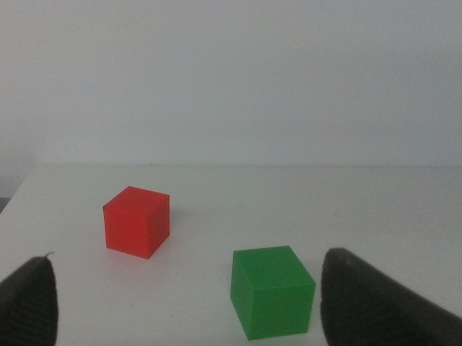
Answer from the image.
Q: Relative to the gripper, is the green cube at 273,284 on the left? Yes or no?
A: No
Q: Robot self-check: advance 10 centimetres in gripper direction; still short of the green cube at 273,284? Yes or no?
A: Yes
